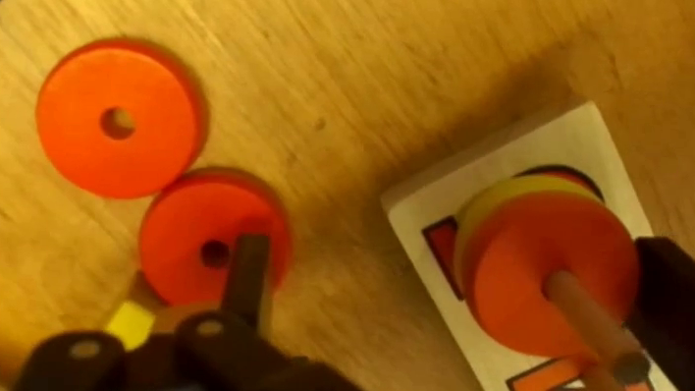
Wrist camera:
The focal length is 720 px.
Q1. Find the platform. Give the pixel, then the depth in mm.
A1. column 427, row 202, 168 millimetres

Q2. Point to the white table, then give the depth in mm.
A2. I don't see any white table in this image.

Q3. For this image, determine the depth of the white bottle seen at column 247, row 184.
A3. No white bottle in view, so I can't say.

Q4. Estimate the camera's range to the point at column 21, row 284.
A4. about 180 millimetres

